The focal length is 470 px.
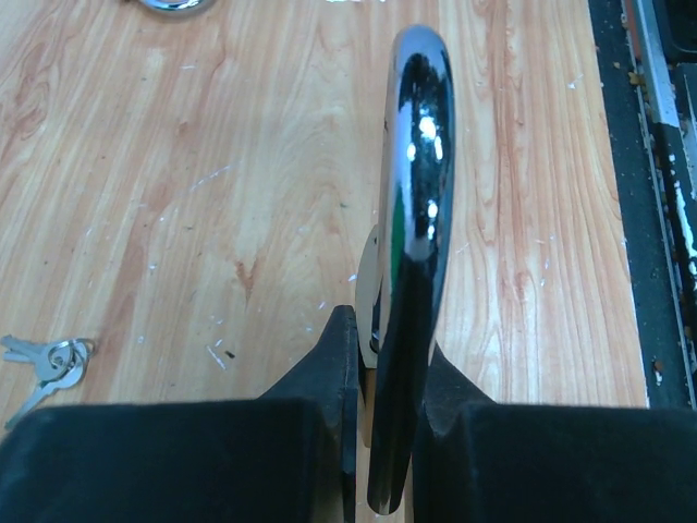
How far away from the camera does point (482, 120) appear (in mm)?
282

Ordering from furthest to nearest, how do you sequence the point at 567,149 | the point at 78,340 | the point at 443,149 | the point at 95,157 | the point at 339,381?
the point at 95,157
the point at 567,149
the point at 78,340
the point at 339,381
the point at 443,149

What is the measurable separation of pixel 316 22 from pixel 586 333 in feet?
0.87

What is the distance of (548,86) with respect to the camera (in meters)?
0.29

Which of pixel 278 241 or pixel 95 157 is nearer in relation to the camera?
pixel 278 241

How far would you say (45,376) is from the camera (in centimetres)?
23.8

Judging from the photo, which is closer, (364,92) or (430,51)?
(430,51)

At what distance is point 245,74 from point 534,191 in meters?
0.20

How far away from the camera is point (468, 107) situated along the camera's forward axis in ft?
0.94

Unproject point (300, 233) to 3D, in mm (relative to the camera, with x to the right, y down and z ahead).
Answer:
(-26, -15, 262)

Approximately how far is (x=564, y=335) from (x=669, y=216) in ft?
0.33

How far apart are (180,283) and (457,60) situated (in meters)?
0.22

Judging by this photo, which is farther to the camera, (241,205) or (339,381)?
(241,205)

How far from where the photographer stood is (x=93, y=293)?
259 mm

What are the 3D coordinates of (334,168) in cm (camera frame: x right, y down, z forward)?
(-0.7, -5.4, 27.7)

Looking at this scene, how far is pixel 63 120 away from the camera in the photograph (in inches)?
12.22

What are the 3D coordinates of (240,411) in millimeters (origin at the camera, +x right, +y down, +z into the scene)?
(-9, 13, 41)

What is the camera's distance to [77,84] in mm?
322

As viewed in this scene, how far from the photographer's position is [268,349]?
0.24 meters

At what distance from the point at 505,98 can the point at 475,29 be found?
6.2cm

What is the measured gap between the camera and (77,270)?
26.5 centimetres

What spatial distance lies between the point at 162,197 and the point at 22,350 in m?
0.10

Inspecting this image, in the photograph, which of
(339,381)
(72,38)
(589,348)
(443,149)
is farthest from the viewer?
(72,38)
